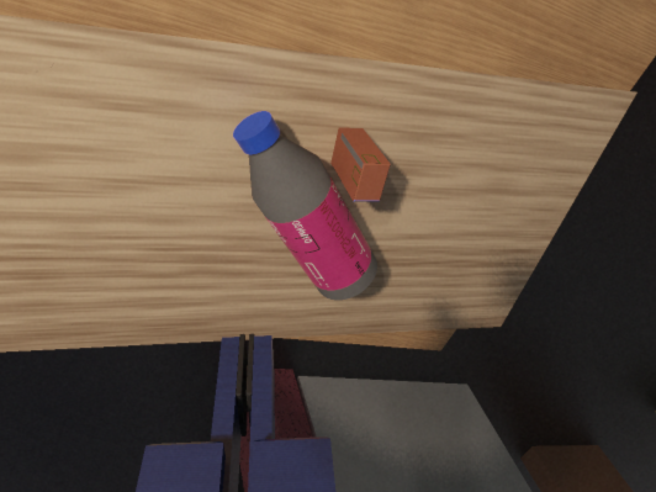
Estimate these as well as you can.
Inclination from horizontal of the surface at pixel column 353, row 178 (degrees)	89
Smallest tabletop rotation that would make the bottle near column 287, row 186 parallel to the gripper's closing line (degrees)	64
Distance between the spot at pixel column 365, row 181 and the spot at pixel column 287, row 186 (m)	0.056
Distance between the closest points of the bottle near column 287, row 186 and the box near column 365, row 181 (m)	0.006
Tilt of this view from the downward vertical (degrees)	42
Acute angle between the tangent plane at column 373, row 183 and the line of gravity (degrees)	90
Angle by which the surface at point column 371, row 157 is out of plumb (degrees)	0
